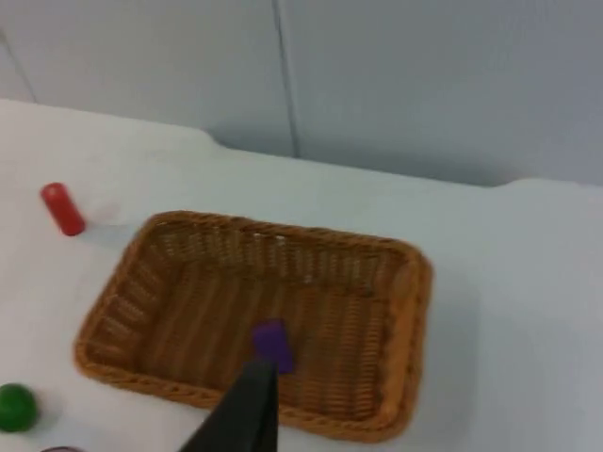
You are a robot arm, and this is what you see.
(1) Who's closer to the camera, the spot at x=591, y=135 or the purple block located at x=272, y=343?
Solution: the purple block located at x=272, y=343
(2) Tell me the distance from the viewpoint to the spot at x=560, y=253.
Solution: 60 centimeters
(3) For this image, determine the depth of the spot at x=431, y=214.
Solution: 66 centimeters
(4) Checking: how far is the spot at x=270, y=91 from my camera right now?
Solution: 71 centimeters
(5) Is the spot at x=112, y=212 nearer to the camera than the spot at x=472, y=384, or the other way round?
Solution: the spot at x=472, y=384
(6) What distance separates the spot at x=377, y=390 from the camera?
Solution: 51 centimeters
